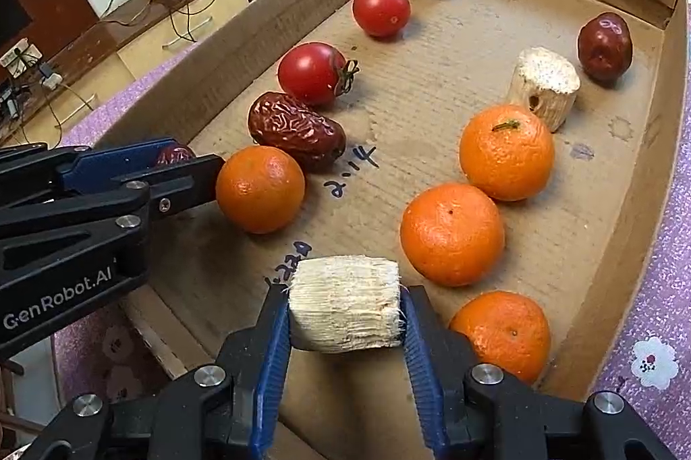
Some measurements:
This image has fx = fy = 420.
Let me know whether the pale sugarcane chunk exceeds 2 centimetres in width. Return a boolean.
true

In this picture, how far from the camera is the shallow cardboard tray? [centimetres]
11.8 centimetres

